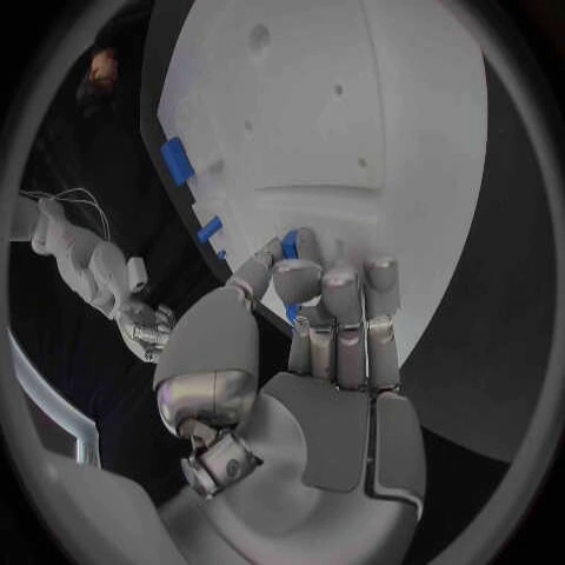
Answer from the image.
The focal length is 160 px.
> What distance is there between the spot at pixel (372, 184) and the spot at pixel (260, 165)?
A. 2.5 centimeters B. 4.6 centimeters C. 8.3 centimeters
C.
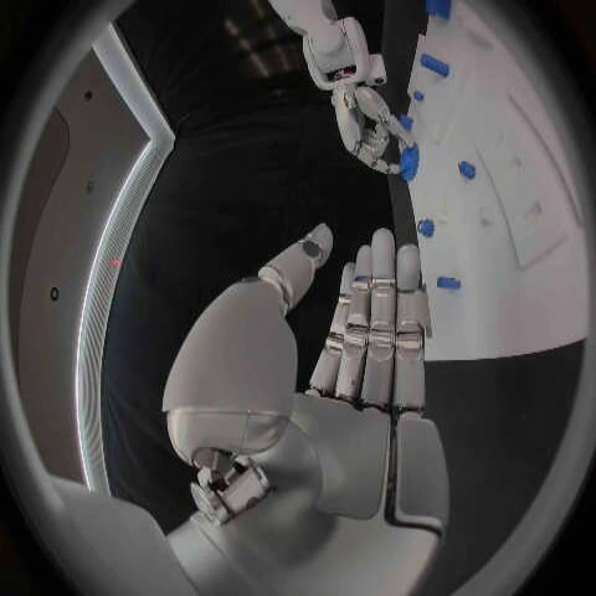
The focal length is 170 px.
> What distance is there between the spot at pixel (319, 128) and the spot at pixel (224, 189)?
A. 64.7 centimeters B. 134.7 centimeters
A.
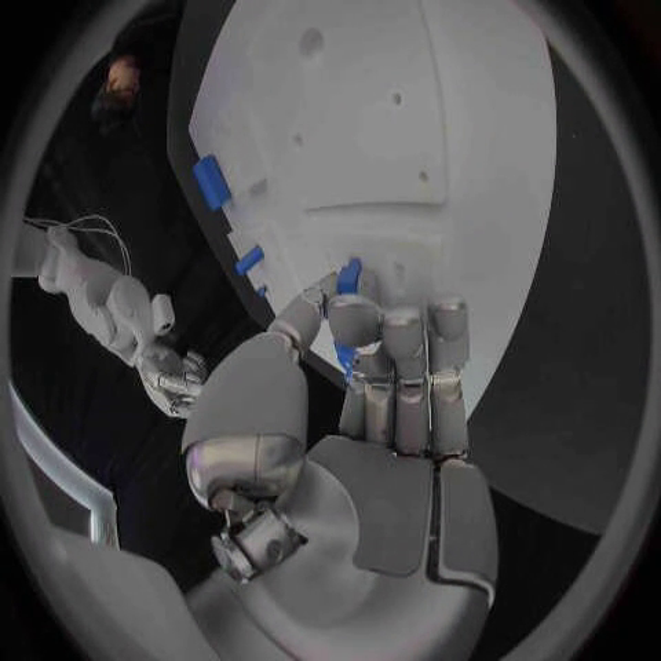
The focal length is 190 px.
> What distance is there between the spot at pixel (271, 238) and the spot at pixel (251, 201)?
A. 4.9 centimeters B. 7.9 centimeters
A.
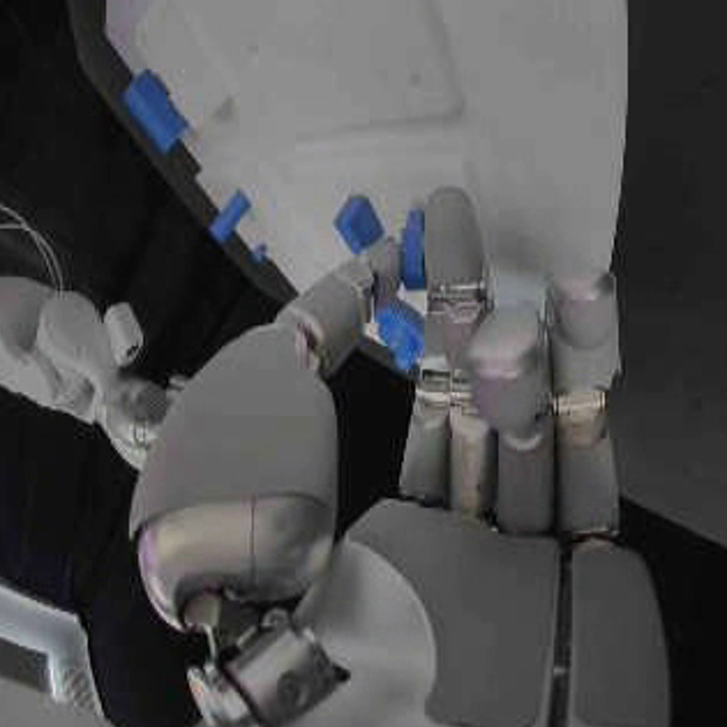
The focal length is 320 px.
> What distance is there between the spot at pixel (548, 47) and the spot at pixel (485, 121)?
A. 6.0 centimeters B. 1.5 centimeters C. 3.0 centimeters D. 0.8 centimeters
C.
